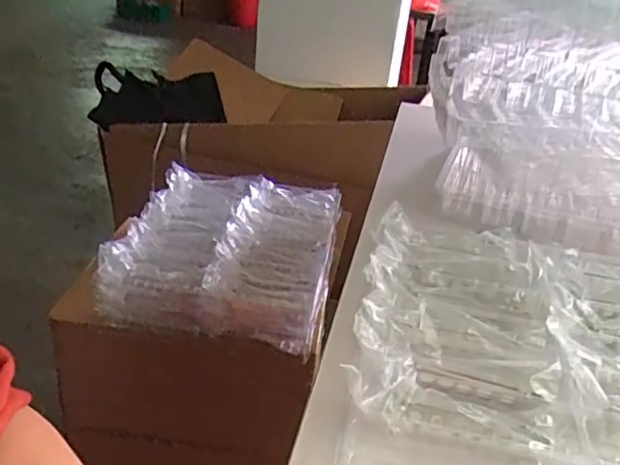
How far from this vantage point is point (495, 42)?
0.655 meters

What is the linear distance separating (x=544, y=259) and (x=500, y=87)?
0.875ft

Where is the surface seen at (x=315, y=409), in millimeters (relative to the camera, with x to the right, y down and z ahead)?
(4, 139, 463)

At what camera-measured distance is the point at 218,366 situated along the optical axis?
89.6 centimetres

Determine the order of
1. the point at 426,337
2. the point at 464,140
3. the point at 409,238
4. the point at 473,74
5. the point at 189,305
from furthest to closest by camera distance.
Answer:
1. the point at 189,305
2. the point at 473,74
3. the point at 464,140
4. the point at 409,238
5. the point at 426,337

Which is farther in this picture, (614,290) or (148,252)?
(148,252)

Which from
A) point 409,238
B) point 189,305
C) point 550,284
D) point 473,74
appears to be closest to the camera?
point 550,284

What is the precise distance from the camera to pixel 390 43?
7.446 ft

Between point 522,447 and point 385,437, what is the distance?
0.098m

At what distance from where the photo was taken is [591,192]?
689 millimetres

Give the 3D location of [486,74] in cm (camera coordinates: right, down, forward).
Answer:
(22.5, -20.2, 74.8)

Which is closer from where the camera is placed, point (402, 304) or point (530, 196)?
point (402, 304)

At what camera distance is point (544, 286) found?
56.9 centimetres

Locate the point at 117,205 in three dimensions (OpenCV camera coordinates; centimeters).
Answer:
(-62.7, -8.9, 191.4)

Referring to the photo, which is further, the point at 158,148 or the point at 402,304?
the point at 158,148

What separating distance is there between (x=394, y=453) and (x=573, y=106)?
1.447ft

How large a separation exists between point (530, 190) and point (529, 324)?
235 millimetres

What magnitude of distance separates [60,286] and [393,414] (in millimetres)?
1771

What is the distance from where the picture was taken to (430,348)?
51.0 cm

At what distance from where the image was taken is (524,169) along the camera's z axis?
688 millimetres

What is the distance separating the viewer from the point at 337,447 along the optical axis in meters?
0.429

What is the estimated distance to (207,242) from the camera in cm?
95.4

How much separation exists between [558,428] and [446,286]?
17.6cm
